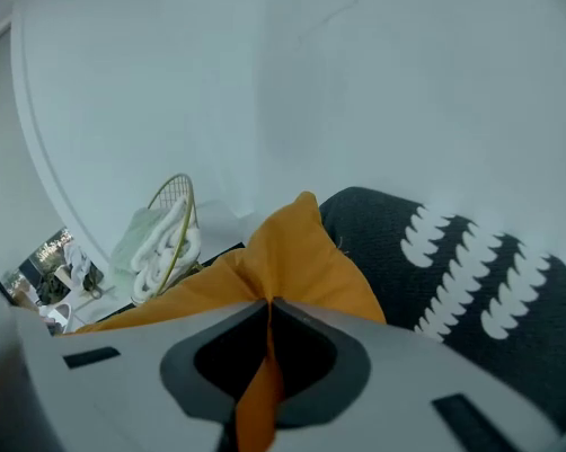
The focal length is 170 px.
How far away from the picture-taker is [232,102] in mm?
471

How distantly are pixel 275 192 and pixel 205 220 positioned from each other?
2.145 ft

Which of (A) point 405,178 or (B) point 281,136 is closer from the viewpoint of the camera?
(A) point 405,178

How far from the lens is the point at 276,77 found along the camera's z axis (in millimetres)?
282

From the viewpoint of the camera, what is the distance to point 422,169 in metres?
0.179

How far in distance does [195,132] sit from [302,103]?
31.06 inches

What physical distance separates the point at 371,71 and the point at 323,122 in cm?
11.9

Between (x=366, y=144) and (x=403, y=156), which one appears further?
(x=366, y=144)

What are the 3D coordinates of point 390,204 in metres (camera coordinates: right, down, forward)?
(0.155, -0.029, 0.223)

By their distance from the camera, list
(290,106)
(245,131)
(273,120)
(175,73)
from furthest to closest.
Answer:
(175,73)
(245,131)
(273,120)
(290,106)

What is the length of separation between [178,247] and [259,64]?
1.625 feet

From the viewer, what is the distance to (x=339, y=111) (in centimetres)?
22.9

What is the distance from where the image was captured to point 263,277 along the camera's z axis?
0.116 m

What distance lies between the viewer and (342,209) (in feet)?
0.935

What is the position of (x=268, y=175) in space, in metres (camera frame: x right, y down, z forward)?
(-0.045, -0.162, 0.529)

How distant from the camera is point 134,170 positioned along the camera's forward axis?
0.696 m

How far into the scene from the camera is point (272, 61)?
0.262m

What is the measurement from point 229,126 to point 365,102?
546 mm

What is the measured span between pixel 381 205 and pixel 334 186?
11.7 cm

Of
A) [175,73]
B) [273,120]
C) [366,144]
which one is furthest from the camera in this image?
[175,73]

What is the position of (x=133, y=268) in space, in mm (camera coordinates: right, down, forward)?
(-426, 130, 386)

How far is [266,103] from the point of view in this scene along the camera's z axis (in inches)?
13.96

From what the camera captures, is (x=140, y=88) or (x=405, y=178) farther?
(x=140, y=88)
